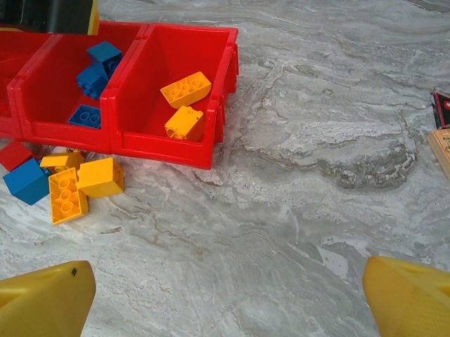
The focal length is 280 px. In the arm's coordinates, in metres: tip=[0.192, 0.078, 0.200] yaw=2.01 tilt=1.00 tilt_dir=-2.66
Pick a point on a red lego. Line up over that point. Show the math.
Red lego: pixel (15, 154)
Spot straight below the gripper: (244, 314)
Error right in the picture: about -0.266 m
Error up in the picture: about 0.174 m
Picture right, in the arm's axes = (cos(yaw), sin(yaw)) = (cos(2.01), sin(2.01)) = (-0.425, 0.905)
Picture up, in the arm's axes = (-sin(yaw), cos(yaw)) = (-0.905, -0.425)
Move = error right * picture right + error up * picture up = -0.266 * (-0.425, 0.905) + 0.174 * (-0.905, -0.425) = (-0.044, -0.315) m
New position = tip + move = (0.192, 0.078) + (-0.044, -0.315) = (0.148, -0.237) m
Distance to move = sqrt((-0.044)^2 + (-0.315)^2) = 0.318 m
Lined up already (within 0.02 m)? 0.318 >= 0.02, so no
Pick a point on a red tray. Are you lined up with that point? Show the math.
Red tray: pixel (162, 53)
Spot straight below the gripper: (244, 314)
Error right in the picture: about -0.097 m
Error up in the picture: about 0.322 m
Picture right, in the arm's axes = (cos(yaw), sin(yaw)) = (cos(2.01), sin(2.01)) = (-0.425, 0.905)
Picture up, in the arm's axes = (-sin(yaw), cos(yaw)) = (-0.905, -0.425)
Move = error right * picture right + error up * picture up = -0.097 * (-0.425, 0.905) + 0.322 * (-0.905, -0.425) = (-0.250, -0.225) m
New position = tip + move = (0.192, 0.078) + (-0.250, -0.225) = (-0.058, -0.147) m
Distance to move = sqrt((-0.250)^2 + (-0.225)^2) = 0.336 m
Lined up (within 0.02 m)? 0.336 >= 0.02, so no
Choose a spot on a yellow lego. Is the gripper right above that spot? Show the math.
Yellow lego: pixel (191, 89)
Spot straight below the gripper: (244, 314)
Error right in the picture: about -0.058 m
Error up in the picture: about 0.270 m
Picture right, in the arm's axes = (cos(yaw), sin(yaw)) = (cos(2.01), sin(2.01)) = (-0.425, 0.905)
Picture up, in the arm's axes = (-sin(yaw), cos(yaw)) = (-0.905, -0.425)
Move = error right * picture right + error up * picture up = -0.058 * (-0.425, 0.905) + 0.270 * (-0.905, -0.425) = (-0.220, -0.167) m
New position = tip + move = (0.192, 0.078) + (-0.220, -0.167) = (-0.028, -0.089) m
Distance to move = sqrt((-0.220)^2 + (-0.167)^2) = 0.276 m
Lined up (within 0.02 m)? 0.276 >= 0.02, so no
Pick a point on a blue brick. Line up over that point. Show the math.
Blue brick: pixel (27, 182)
Spot straight below the gripper: (244, 314)
Error right in the picture: about -0.237 m
Error up in the picture: about 0.133 m
Picture right, in the arm's axes = (cos(yaw), sin(yaw)) = (cos(2.01), sin(2.01)) = (-0.425, 0.905)
Picture up, in the arm's axes = (-sin(yaw), cos(yaw)) = (-0.905, -0.425)
Move = error right * picture right + error up * picture up = -0.237 * (-0.425, 0.905) + 0.133 * (-0.905, -0.425) = (-0.020, -0.271) m
New position = tip + move = (0.192, 0.078) + (-0.020, -0.271) = (0.172, -0.193) m
Distance to move = sqrt((-0.020)^2 + (-0.271)^2) = 0.272 m
Lined up already (within 0.02 m)? 0.272 >= 0.02, so no
